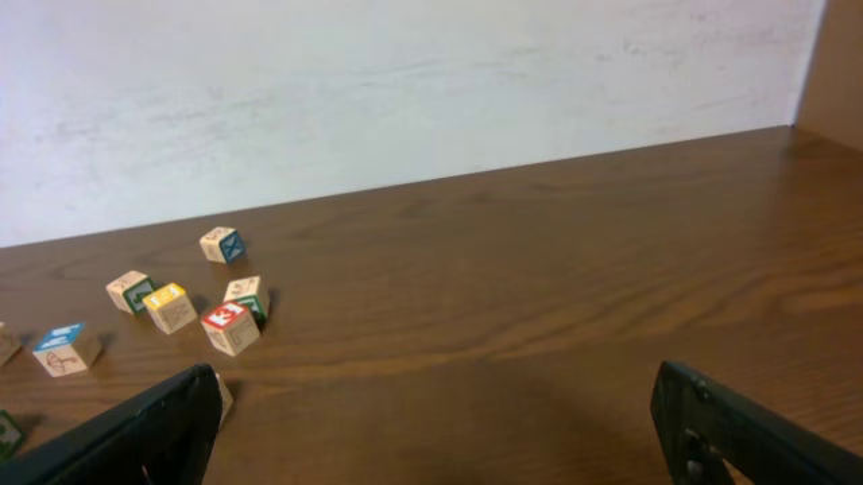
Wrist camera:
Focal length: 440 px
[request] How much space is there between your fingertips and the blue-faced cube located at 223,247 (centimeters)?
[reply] roughly 44.6 centimeters
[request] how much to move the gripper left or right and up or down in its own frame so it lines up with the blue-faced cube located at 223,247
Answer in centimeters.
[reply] To line the gripper up with the blue-faced cube located at 223,247 in its own frame, it should move 22.7 centimeters to the left and 13.4 centimeters down.
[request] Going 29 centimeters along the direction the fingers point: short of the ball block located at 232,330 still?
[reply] No.
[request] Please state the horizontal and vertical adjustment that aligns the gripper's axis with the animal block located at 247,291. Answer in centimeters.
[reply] In gripper coordinates, pointing the fingers straight at the animal block located at 247,291 calls for a shift of 15.9 centimeters to the left and 12.8 centimeters down.
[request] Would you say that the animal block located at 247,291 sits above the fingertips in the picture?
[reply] Yes.
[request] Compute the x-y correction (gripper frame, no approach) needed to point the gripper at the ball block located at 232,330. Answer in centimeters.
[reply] The in-plane displacement from the gripper axis to the ball block located at 232,330 amounts to 15.9 centimeters to the left and 14.2 centimeters down.
